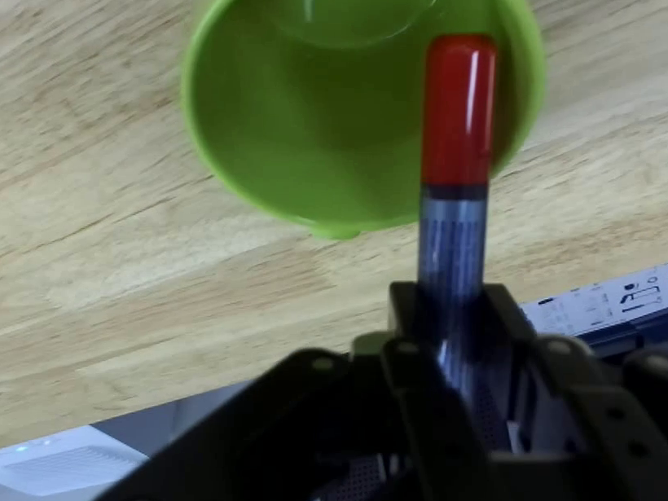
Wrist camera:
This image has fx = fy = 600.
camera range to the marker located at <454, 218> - 15.1 centimetres
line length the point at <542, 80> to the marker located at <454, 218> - 3.8 centimetres
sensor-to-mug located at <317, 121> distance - 19.4 centimetres
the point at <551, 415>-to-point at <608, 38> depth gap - 12.3 centimetres
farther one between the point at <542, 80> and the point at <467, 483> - the point at <542, 80>
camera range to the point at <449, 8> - 20.2 centimetres
